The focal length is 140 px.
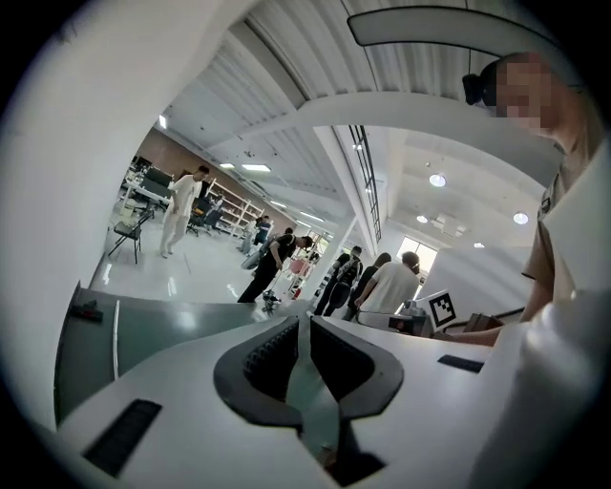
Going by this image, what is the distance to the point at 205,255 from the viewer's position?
325.5 centimetres

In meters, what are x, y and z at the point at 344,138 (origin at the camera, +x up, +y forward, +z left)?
(1.514, 1.726, -0.533)

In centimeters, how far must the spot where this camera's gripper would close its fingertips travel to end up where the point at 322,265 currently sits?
338.1

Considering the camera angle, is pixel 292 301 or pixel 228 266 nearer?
pixel 292 301

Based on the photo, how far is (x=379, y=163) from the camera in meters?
4.366

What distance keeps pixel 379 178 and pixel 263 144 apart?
14.892ft

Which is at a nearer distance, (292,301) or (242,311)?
(242,311)

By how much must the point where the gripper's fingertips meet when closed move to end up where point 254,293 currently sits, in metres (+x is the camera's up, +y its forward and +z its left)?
(-0.669, 1.965, 0.797)

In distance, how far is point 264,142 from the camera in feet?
8.506

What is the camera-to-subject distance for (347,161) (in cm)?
213.5

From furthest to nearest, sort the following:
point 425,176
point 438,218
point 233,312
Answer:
point 438,218 > point 425,176 > point 233,312

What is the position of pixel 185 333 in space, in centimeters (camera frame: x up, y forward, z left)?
(-74.7, 90.6, 102.7)

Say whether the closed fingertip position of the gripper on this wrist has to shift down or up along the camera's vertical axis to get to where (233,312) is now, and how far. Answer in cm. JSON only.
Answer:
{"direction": "down", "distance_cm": 76.8}

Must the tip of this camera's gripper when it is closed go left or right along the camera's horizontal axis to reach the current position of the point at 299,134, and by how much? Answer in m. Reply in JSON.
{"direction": "left", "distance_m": 0.119}

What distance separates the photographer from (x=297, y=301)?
307.2 cm

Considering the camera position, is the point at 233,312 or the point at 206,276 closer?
the point at 233,312

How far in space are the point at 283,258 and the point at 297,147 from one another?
2.020 metres

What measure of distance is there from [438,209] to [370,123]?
22.540ft

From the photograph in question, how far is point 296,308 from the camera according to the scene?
2728mm

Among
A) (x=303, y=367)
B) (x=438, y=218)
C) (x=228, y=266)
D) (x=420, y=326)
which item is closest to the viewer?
(x=420, y=326)

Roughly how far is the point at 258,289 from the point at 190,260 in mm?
1836

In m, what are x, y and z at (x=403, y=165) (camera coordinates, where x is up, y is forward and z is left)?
(3.144, 4.577, -3.775)

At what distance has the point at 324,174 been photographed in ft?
9.337

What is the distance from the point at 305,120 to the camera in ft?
4.397

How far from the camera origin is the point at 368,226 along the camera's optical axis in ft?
14.420

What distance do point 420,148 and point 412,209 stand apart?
3.664 m

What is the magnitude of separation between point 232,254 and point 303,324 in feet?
11.236
